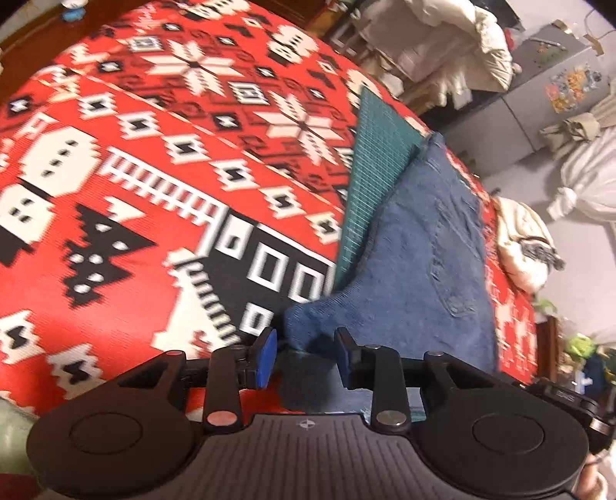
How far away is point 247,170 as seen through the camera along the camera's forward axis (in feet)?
0.685

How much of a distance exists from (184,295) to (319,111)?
24.4 cm

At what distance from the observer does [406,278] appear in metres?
0.256

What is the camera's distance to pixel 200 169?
0.186 meters

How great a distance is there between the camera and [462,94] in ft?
4.286

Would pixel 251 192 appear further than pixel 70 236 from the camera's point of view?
Yes

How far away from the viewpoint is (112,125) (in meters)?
0.152

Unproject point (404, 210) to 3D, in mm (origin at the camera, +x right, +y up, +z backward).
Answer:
(99, 59, -275)

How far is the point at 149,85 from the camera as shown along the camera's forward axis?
0.176 m

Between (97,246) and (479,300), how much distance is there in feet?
1.315

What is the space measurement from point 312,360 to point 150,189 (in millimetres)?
149

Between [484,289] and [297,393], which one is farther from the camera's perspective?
[484,289]

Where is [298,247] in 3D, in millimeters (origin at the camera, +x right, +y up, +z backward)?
(-7, 16, -215)

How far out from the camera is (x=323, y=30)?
1208mm

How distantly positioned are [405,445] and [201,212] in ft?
0.573

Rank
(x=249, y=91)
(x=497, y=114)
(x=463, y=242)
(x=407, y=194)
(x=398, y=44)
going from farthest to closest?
(x=497, y=114)
(x=398, y=44)
(x=463, y=242)
(x=407, y=194)
(x=249, y=91)

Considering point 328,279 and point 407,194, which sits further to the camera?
point 407,194

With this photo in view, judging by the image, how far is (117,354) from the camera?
12.6cm

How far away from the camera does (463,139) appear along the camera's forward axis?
1.494 m

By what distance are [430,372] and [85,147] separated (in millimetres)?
229

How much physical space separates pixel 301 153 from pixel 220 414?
23.4cm

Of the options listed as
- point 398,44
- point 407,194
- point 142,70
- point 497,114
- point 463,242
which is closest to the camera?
point 142,70

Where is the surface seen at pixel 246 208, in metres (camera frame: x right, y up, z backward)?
(-0.044, 0.043, -0.199)
